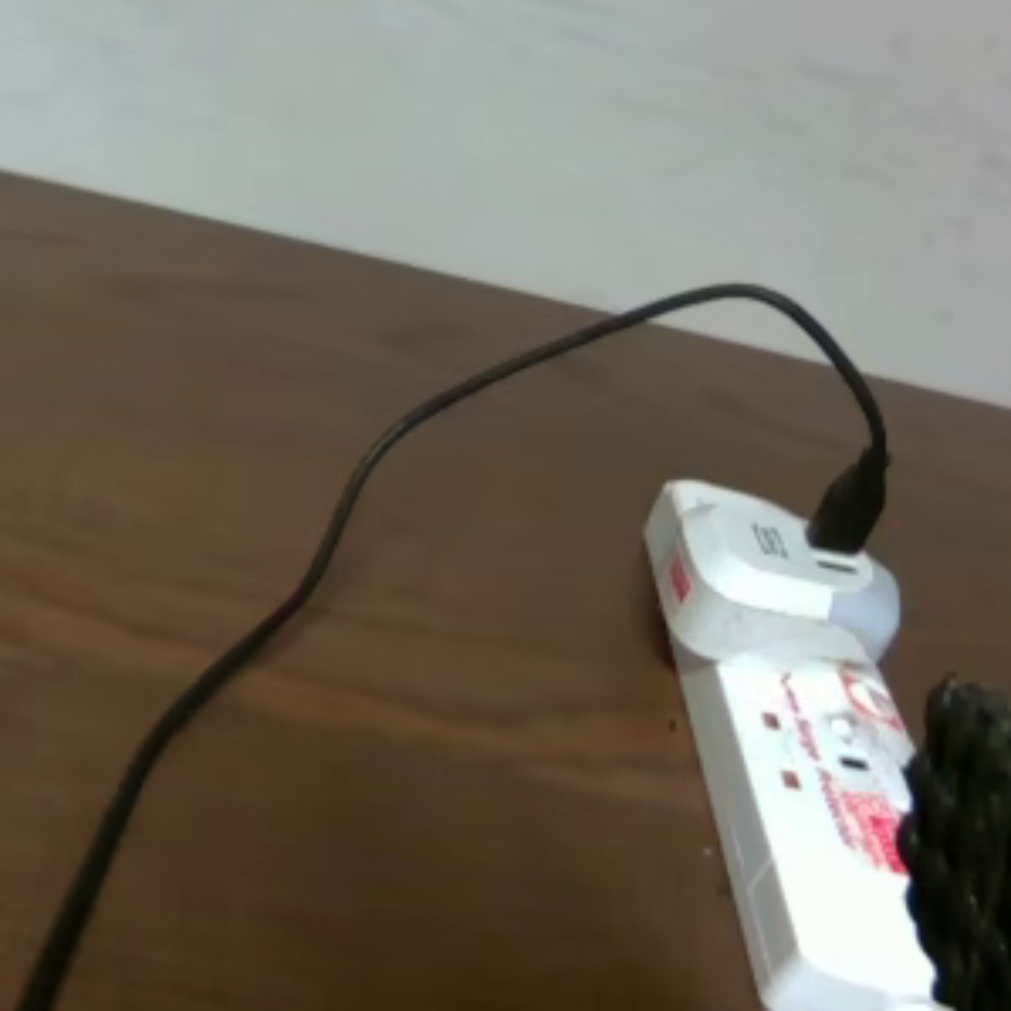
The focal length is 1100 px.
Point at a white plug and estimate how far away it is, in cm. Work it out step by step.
Pixel: (782, 610)
Edge pixels: (708, 782), (905, 733)
Size in pixels = √((905 - 708)² + (782 - 733)²) = 203 px
Actual size ≈ 6.1 cm
Distance from the camera = focal length × actual size / size in pixels = 1100 × 6.1 / 203 = 33.1 cm
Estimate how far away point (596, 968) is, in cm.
26.9
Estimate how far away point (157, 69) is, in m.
0.576
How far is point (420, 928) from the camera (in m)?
0.271
